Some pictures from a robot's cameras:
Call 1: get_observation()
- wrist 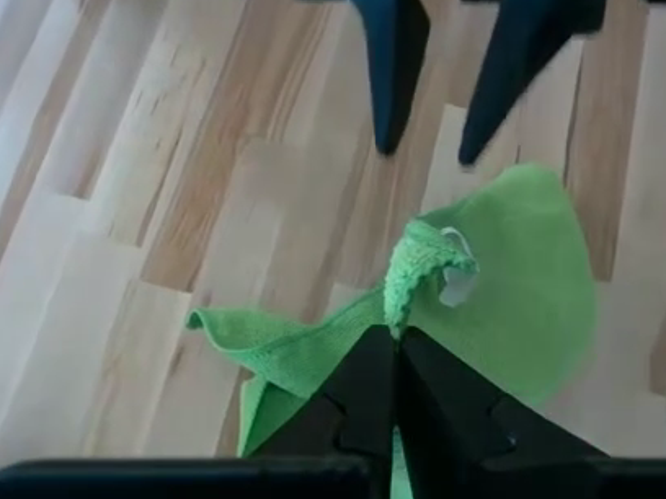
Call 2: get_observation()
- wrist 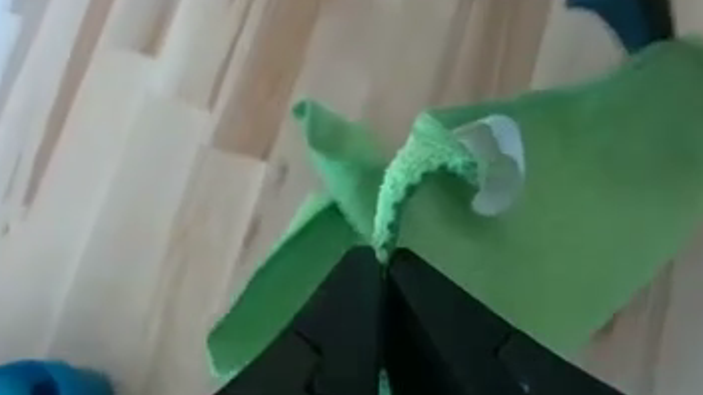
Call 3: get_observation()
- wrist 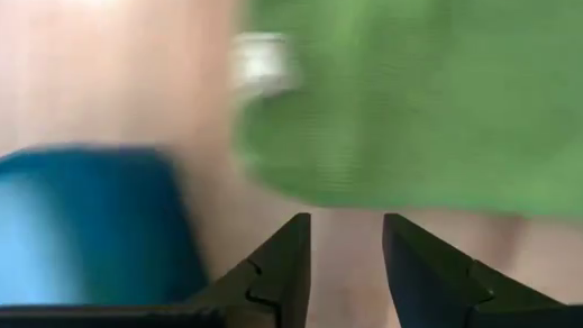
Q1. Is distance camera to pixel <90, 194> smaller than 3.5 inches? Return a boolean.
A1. false

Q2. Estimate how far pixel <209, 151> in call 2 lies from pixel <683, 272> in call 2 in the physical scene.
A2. Measured in 3D, the distance from pixel <683, 272> in call 2 to pixel <209, 151> in call 2 is 10.6 inches.

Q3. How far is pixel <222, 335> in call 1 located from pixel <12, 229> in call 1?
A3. Measured point to point, pixel <222, 335> in call 1 and pixel <12, 229> in call 1 are 6.6 inches apart.

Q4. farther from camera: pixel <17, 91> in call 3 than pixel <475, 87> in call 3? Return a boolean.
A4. true

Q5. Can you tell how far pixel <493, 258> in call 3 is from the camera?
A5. Pixel <493, 258> in call 3 is at a depth of 5.9 inches.

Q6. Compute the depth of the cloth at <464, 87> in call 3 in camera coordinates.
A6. The depth of the cloth at <464, 87> in call 3 is 5.5 inches.

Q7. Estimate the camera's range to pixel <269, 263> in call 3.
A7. Along the camera's viewing axis, pixel <269, 263> in call 3 is 2.9 inches out.

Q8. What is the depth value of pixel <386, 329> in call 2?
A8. The camera is separated from pixel <386, 329> in call 2 by 3.5 inches.

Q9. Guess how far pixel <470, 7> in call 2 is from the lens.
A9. The depth of pixel <470, 7> in call 2 is 15.0 inches.

